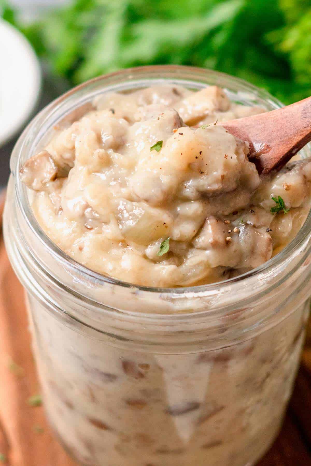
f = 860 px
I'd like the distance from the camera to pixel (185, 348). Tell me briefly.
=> It's about 22.3 cm away.
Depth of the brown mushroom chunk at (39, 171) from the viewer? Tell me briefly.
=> Maybe 23.5 cm.
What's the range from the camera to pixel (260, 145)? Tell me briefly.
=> It's 23.2 cm away.
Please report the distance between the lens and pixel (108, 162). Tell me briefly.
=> It's roughly 22.5 cm from the lens.
